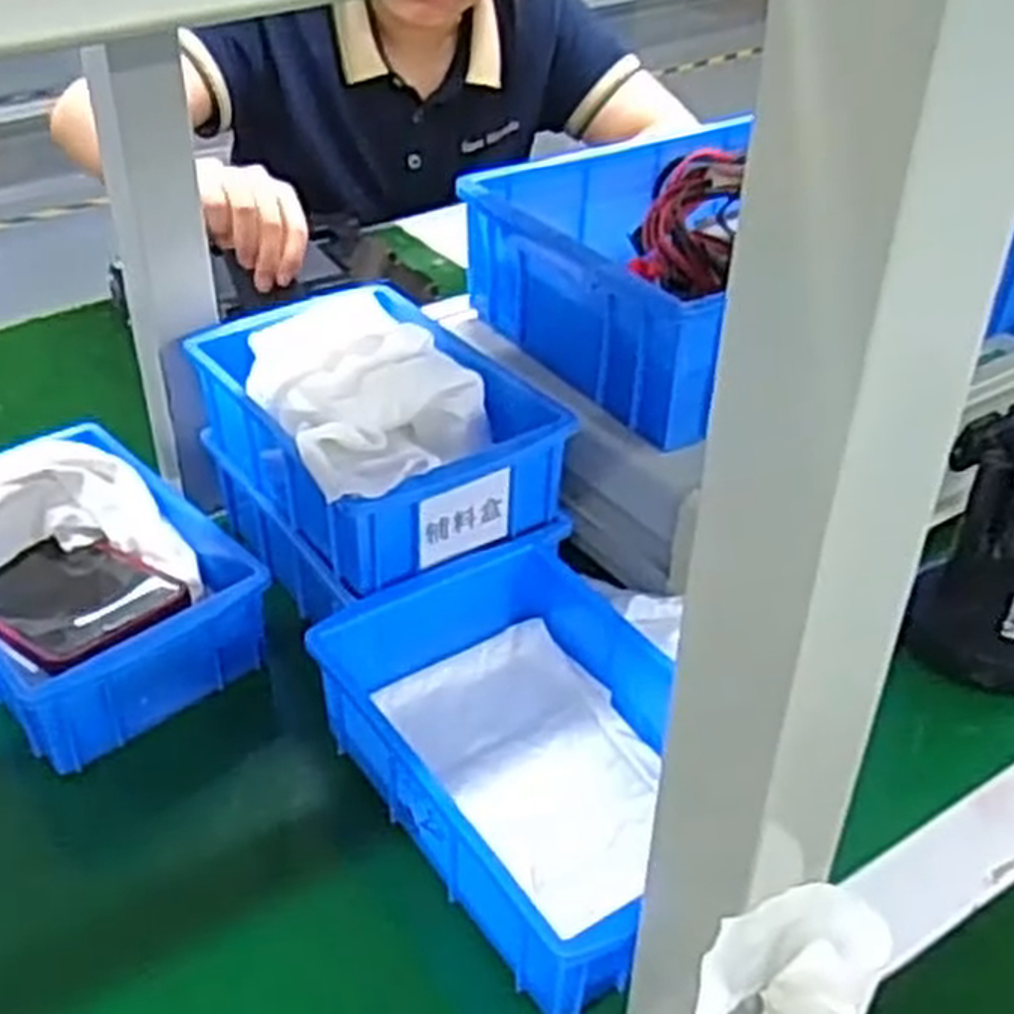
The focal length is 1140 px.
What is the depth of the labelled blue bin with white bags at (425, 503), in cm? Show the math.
Endpoints: (281, 516), (560, 406)
Physical size ≈ 16.2 cm
Size in pixels = sqrt((560 - 281)^2 + (516 - 406)^2) = 300 px
Depth = focal length * physical size / size in pixels = 1140 * 16.2 / 300 = 61.6 cm
